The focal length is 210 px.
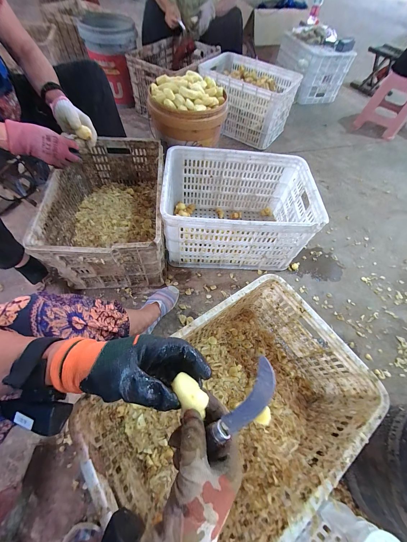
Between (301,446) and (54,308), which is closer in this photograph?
(54,308)

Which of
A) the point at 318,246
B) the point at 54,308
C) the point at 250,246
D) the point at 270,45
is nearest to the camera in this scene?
the point at 54,308

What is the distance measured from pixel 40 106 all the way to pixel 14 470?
0.996 m

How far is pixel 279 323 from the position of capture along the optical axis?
0.625 metres

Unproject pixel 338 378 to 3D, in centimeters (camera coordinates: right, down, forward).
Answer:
(33.4, 26.8, 52.7)

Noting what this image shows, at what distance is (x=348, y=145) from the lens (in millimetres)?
1415

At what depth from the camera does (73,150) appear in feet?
1.741

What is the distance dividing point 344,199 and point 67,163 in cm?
127.2

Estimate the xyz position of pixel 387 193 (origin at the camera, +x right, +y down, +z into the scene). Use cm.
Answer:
(103.8, -43.8, 120.2)

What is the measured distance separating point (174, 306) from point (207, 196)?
52.9cm

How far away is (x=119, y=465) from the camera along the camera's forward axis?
422 millimetres

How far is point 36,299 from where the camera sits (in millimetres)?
318

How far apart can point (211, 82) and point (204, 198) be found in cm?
43.3

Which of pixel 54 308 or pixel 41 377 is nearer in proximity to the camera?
pixel 41 377

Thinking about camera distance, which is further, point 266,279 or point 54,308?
point 266,279

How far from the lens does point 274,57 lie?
1905mm

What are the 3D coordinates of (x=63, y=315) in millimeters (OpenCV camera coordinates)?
(-220, 70, 334)

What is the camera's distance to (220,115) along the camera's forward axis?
804 mm

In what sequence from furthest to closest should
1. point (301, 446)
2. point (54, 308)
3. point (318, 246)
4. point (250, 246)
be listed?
point (318, 246) > point (250, 246) > point (301, 446) > point (54, 308)

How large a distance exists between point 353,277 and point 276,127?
0.993 m

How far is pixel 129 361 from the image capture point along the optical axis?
0.228 metres

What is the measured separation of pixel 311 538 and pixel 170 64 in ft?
7.254

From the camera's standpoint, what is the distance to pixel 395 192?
1.207 m
